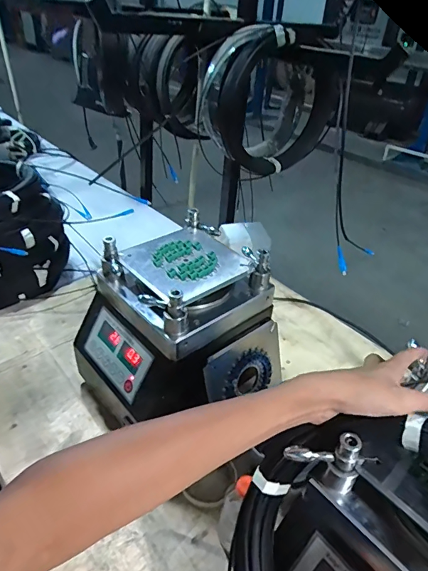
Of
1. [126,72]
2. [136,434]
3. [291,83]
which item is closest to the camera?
[136,434]

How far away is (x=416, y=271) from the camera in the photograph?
232.0 cm

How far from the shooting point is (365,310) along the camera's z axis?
97.54 inches

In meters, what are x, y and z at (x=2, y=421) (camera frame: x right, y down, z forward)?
(-0.371, 0.239, 0.714)

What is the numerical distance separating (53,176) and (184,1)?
3.175 feet

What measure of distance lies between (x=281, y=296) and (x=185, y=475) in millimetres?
727

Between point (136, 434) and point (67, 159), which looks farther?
point (67, 159)

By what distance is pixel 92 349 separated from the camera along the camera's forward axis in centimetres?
69.8

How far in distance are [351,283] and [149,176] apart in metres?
1.547

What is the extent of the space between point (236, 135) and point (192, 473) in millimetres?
824

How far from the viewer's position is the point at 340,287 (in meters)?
2.611

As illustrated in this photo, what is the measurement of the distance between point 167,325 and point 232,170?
66.5cm

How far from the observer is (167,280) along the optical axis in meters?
0.616

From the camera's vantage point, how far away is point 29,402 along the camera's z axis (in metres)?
0.754

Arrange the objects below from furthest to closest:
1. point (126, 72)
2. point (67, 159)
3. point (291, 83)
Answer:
point (67, 159) > point (126, 72) > point (291, 83)

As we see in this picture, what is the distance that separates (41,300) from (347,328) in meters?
0.737

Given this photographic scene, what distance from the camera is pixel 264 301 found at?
0.674 meters

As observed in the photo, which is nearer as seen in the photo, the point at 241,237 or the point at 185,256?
the point at 185,256

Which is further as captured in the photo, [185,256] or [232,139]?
[232,139]

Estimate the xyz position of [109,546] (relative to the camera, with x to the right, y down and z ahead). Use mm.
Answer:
(-146, 364, 568)

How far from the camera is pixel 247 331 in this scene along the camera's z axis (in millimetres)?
685

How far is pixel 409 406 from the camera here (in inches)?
14.62

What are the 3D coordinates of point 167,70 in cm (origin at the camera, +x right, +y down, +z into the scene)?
(-11.8, -54.5, 103.0)
